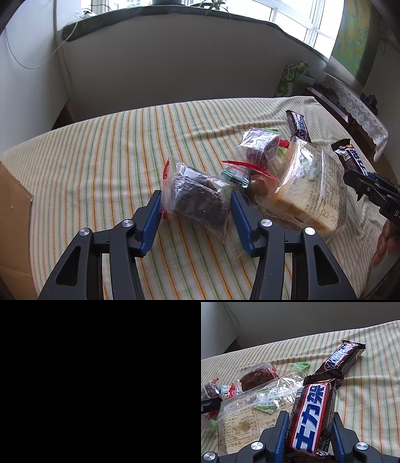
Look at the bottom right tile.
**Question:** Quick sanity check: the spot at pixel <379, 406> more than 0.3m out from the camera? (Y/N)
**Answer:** N.

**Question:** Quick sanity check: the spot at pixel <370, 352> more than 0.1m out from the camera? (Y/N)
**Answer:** Y.

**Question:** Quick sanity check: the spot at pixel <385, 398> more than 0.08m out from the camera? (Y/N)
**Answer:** Y.

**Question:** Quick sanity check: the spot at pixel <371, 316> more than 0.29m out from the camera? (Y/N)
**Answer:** Y.

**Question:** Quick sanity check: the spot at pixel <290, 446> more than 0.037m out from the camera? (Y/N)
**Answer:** Y.

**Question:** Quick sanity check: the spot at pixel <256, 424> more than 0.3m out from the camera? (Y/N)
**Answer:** N.

